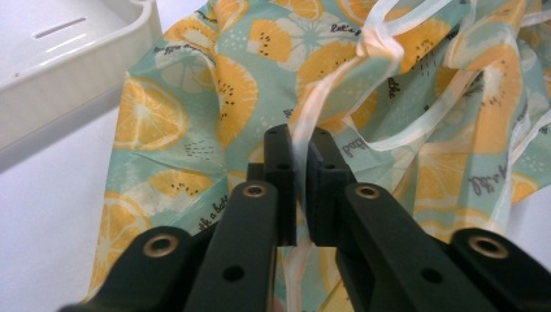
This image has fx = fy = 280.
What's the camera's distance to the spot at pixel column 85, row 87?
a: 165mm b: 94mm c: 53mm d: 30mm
a

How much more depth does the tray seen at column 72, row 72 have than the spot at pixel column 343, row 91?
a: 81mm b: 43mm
b

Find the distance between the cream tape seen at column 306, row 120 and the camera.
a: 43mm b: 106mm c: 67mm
b

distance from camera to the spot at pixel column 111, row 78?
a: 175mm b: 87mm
a

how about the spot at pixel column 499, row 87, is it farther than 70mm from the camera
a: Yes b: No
a

